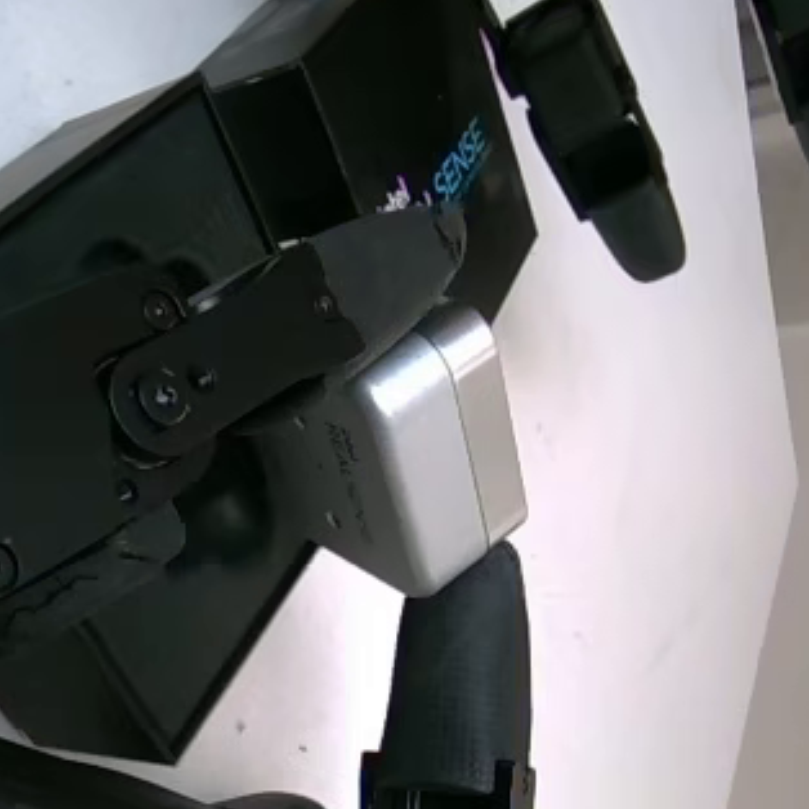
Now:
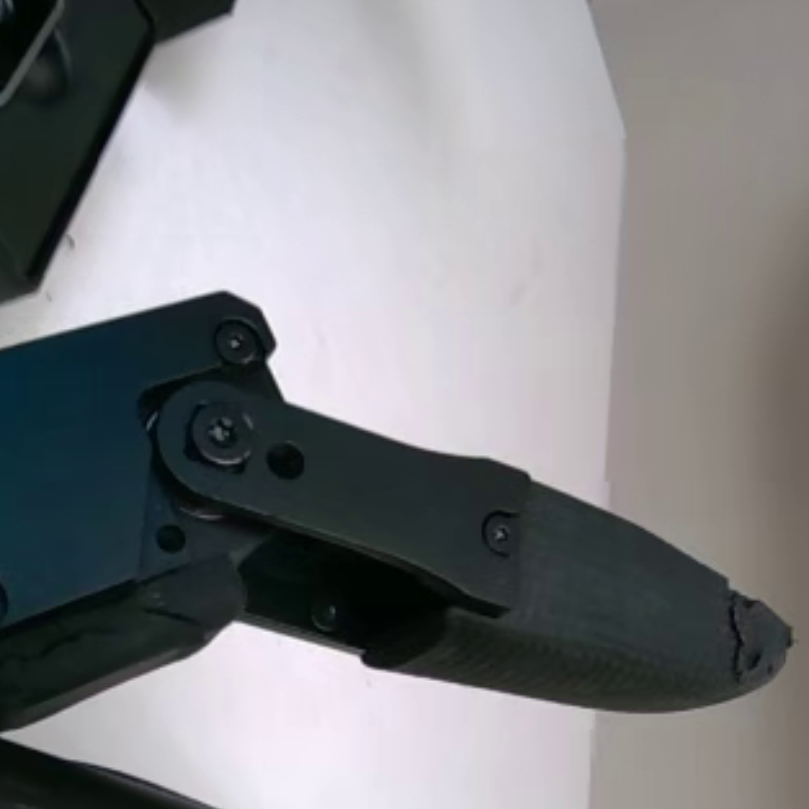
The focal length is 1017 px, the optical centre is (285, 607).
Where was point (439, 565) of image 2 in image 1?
moved
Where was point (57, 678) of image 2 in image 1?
on the gripper
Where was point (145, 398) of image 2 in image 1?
on the gripper
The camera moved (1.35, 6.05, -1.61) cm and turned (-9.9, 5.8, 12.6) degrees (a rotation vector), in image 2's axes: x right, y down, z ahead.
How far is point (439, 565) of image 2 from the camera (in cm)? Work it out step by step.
Match in image 1: it moved, so can't triangulate
Depth ≈ 9.2 cm
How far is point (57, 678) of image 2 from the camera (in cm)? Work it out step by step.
Match in image 1: it moves with the camera, so can't triangulate
Depth ≈ 8.2 cm
